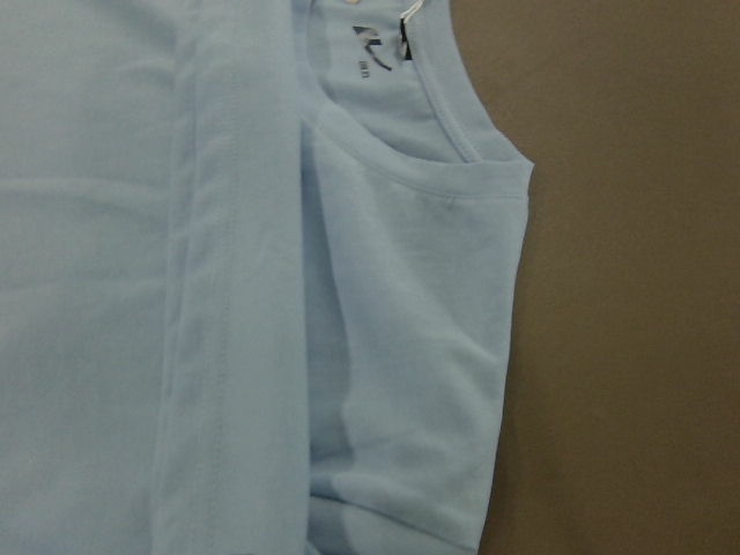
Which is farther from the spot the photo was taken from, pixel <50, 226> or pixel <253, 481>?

Pixel <50, 226>.

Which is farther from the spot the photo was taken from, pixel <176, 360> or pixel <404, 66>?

Pixel <404, 66>.

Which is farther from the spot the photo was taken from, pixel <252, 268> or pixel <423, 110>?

Pixel <423, 110>.

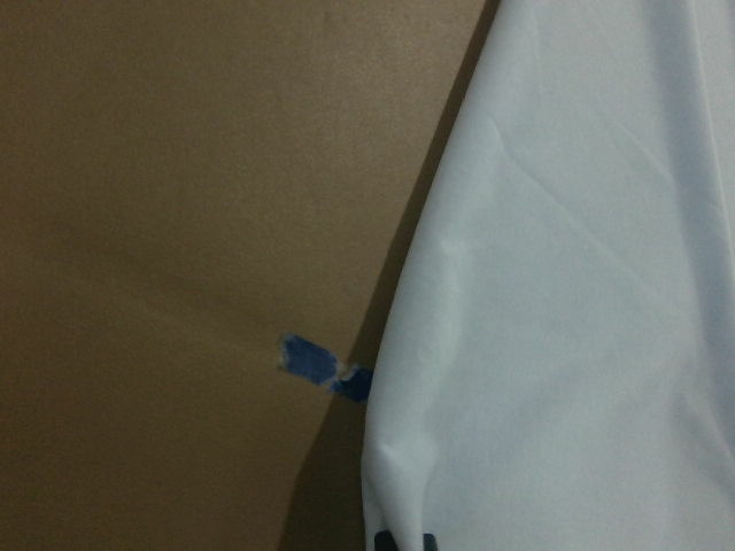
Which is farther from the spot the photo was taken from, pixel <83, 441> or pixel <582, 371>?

Pixel <582, 371>.

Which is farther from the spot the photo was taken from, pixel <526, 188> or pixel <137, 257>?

Pixel <526, 188>.

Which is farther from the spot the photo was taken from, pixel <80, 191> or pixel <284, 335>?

Pixel <284, 335>.

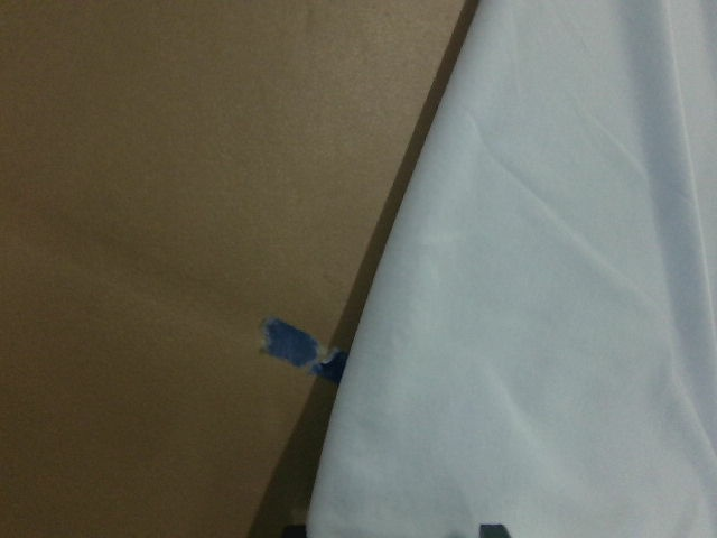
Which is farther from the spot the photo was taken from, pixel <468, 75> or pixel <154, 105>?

Pixel <468, 75>.

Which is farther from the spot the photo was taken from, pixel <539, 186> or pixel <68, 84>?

Pixel <539, 186>.

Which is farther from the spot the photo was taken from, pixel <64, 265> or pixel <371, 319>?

Pixel <371, 319>.

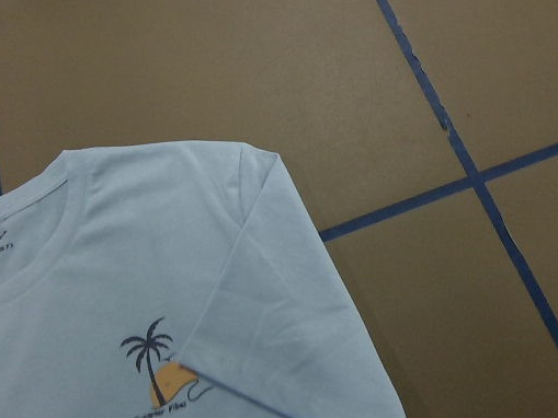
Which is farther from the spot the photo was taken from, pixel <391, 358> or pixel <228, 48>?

Pixel <228, 48>.

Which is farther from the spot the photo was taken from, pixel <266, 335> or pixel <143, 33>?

Pixel <143, 33>.

